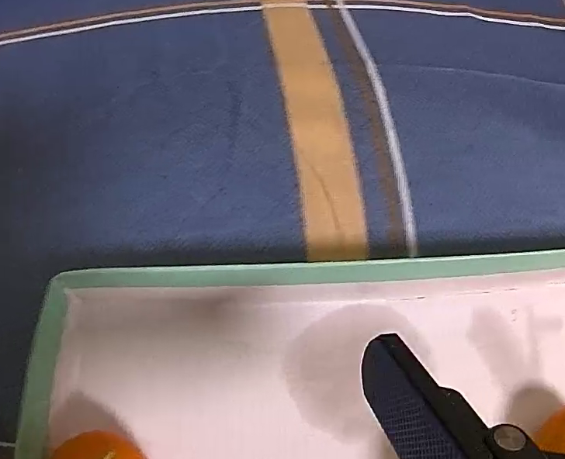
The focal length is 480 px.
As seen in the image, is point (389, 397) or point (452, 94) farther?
point (452, 94)

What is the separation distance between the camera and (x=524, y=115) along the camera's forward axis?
0.229 meters

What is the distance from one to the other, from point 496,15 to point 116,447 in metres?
0.310

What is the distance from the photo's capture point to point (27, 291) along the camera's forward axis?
0.176 m

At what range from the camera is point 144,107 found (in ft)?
0.703

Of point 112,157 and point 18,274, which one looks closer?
point 18,274

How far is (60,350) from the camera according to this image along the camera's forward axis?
156mm

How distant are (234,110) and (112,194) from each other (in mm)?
68

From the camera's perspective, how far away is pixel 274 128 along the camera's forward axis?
211mm

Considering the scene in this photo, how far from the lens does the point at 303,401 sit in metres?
0.168

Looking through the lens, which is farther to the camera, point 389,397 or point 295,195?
point 295,195

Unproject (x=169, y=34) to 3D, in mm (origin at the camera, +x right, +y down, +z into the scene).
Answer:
(-58, -105, 236)

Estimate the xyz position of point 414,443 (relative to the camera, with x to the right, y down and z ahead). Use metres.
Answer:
(0.029, 0.044, 0.089)

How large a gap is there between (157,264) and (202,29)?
5.25 inches

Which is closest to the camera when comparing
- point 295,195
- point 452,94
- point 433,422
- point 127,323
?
point 433,422

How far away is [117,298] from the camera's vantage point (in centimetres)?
17.3

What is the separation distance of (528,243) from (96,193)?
0.196m

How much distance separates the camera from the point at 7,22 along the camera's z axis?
0.796ft

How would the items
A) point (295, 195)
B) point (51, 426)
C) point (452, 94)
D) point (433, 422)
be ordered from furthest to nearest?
point (452, 94) → point (295, 195) → point (51, 426) → point (433, 422)

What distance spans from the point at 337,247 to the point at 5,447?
0.156 metres

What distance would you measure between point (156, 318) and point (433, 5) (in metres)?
0.238

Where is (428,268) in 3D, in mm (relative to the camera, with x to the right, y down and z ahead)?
(54, 14, 169)

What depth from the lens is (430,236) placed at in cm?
19.7
